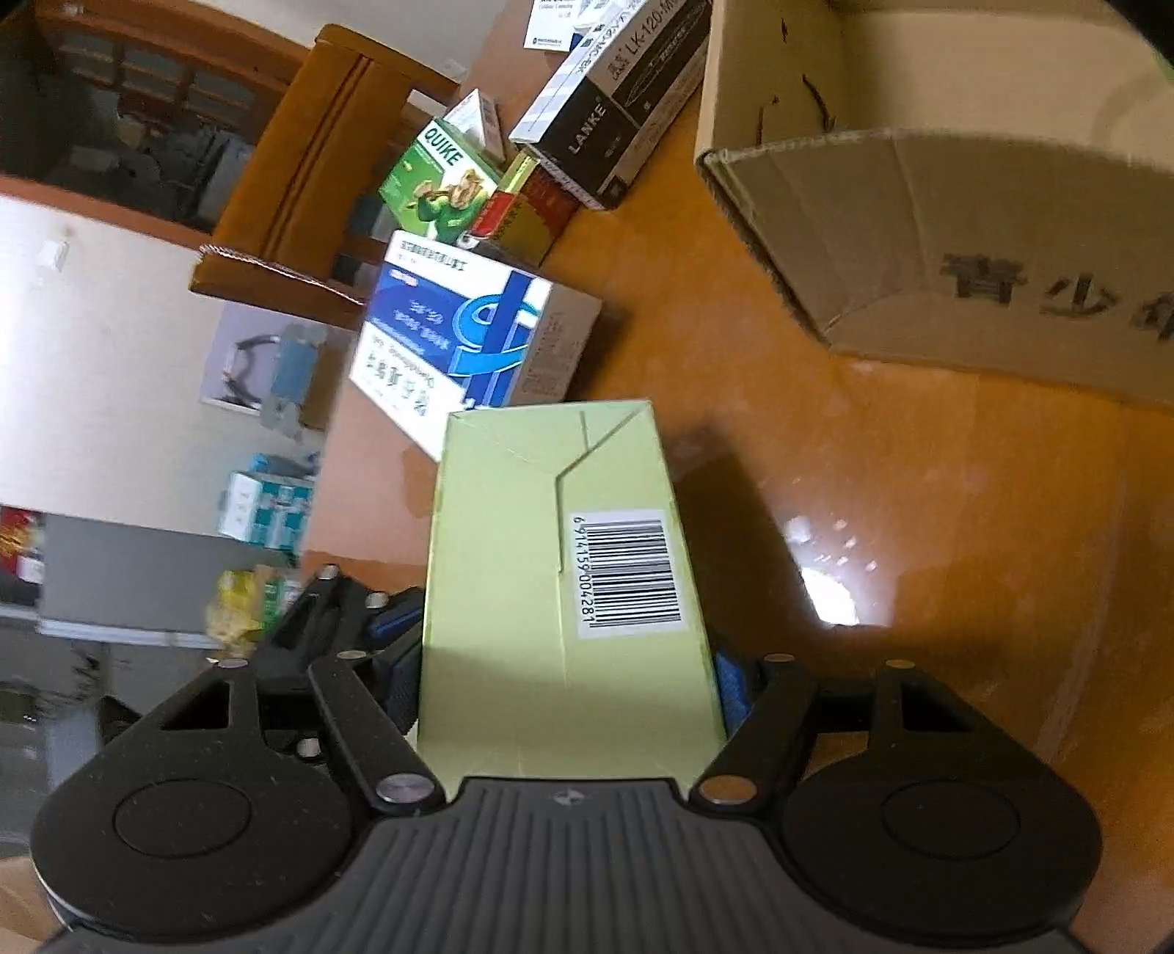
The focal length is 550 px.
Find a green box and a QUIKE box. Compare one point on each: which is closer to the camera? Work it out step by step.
Green box: at (566, 588), depth ~ 12.7 cm
QUIKE box: at (441, 184), depth ~ 30.1 cm
Depths: 12.7 < 30.1
Closer to the camera: green box
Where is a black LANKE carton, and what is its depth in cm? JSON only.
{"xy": [624, 111], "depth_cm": 21.4}
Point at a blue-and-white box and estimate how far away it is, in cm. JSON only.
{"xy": [470, 338], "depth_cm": 23.3}
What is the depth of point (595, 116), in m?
0.208
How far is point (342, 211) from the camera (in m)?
0.538
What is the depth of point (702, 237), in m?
0.217
